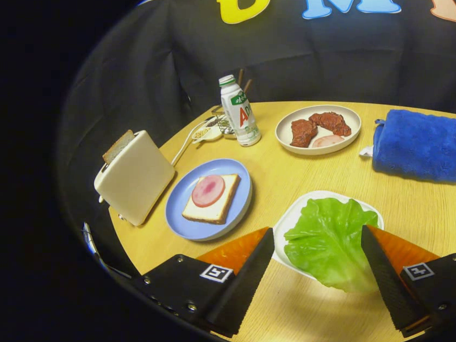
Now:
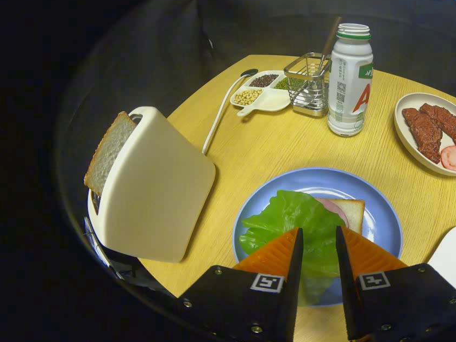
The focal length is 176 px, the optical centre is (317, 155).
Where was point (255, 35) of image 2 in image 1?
[214, 89]
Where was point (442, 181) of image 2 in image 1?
[311, 161]
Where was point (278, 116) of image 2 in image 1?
[216, 142]
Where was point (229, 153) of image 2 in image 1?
[185, 165]
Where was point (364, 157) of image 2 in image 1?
[254, 156]
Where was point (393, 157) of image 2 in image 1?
[273, 152]
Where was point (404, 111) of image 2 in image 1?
[293, 122]
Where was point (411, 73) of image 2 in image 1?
[323, 96]
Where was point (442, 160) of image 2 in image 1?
[311, 146]
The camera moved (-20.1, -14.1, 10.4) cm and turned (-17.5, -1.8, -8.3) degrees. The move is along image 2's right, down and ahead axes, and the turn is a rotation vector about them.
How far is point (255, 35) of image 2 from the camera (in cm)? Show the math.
Same point in image 1: (214, 89)
Lens distortion: too large to triangulate
Estimated depth ≈ 48.3 cm
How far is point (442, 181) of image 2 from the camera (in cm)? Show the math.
Same point in image 1: (311, 161)
Lens distortion: too large to triangulate
Estimated depth ≈ 22.9 cm
